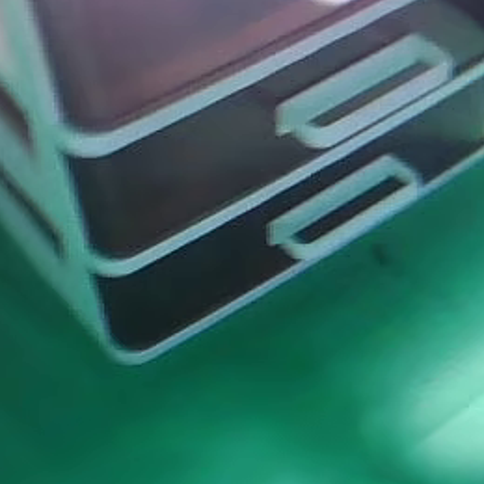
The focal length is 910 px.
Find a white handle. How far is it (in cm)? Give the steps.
Position in the image: (386, 168)
Opposite edges: (331, 187), (359, 235)
Size in pixels = sqrt((359 - 331)**2 + (235 - 187)**2) = 56 px
Real size ~ 3.5 cm
Distance = focal length * real size / size in pixels = 910 * 3.5 / 56 = 56.9 cm
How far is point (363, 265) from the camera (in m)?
0.63
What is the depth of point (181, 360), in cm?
58.5
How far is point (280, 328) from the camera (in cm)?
59.8
